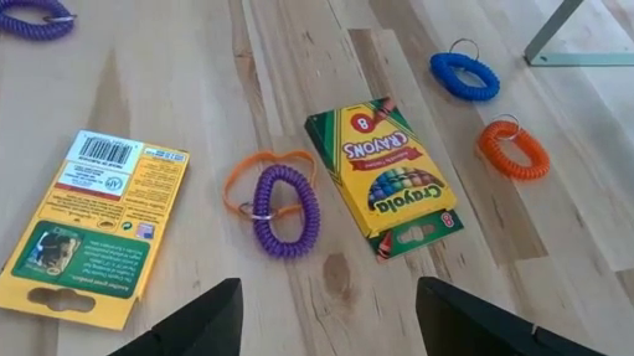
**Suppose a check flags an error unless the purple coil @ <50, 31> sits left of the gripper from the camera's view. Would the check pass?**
Yes.

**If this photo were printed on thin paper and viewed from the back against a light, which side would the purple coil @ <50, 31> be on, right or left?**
Right.

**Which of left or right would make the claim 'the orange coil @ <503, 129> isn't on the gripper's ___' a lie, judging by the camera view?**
Right.

